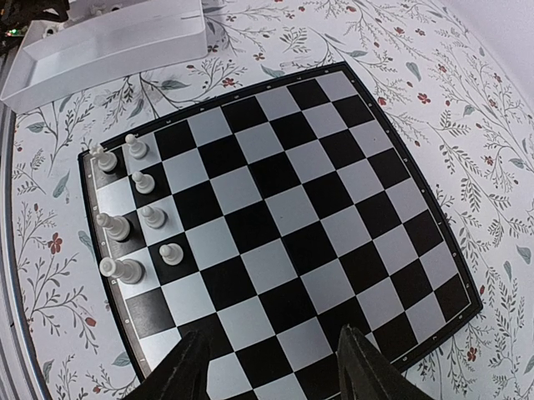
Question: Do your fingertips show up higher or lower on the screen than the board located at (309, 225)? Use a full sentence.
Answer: In the photo, the fingertips appear lower than the board located at (309, 225).

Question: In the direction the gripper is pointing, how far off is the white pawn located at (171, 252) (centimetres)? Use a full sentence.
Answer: The fingertips would draw even with the white pawn located at (171, 252) after a forward move of 8.9 cm.

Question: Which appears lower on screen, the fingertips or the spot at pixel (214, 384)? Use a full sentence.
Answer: In the photo, the spot at pixel (214, 384) appears lower than the fingertips.

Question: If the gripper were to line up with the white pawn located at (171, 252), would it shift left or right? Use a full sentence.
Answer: Measured against the claw, the white pawn located at (171, 252) lies left.

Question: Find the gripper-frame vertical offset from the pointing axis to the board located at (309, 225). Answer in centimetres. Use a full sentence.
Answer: The gripper's vertical error to the board located at (309, 225), expressed in its own frame, is 2.0 cm down.

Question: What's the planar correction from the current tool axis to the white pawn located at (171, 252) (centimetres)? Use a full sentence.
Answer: In the gripper frame, pointing the fingers straight at the white pawn located at (171, 252) calls for a shift of 6.7 cm to the left and 2.4 cm down.

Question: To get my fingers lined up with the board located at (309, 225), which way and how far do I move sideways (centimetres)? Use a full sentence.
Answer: Measured sideways from the fingers, the position of the board is 2.9 cm to the right.

